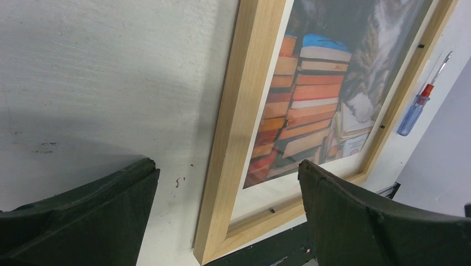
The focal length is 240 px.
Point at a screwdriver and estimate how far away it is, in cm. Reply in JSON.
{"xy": [422, 98], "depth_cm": 43.9}
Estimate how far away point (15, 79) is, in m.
0.093
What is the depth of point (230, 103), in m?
0.155
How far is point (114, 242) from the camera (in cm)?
9.7
